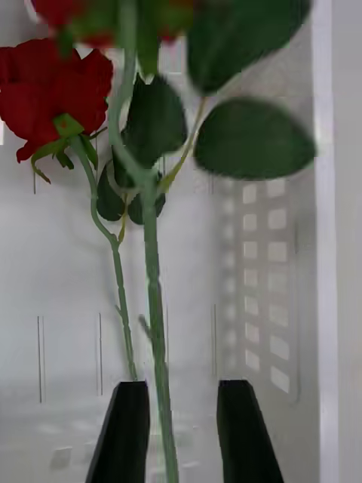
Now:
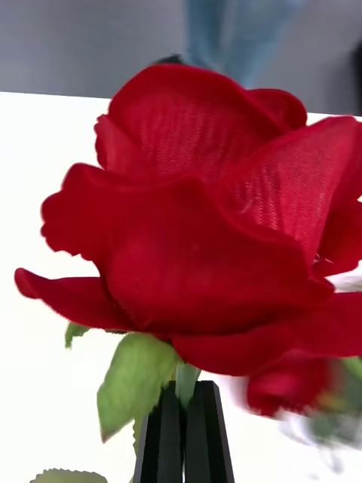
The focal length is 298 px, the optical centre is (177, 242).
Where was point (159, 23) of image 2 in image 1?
out of view
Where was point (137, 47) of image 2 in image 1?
out of view
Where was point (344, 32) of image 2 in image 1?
out of view
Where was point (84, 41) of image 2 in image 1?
out of view
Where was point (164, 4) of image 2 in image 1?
out of view
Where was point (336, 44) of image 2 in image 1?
out of view
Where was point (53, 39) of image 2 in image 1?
out of view
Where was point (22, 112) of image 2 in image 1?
out of view
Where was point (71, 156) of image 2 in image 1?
out of view
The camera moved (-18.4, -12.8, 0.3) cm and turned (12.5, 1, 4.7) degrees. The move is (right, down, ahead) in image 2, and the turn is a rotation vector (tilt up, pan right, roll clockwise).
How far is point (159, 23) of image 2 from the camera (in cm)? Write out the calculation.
Match in image 1: out of view, so can't triangulate
Depth: about 122.2 cm
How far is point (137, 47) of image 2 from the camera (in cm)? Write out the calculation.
Match in image 1: out of view, so can't triangulate
Depth: about 117.0 cm
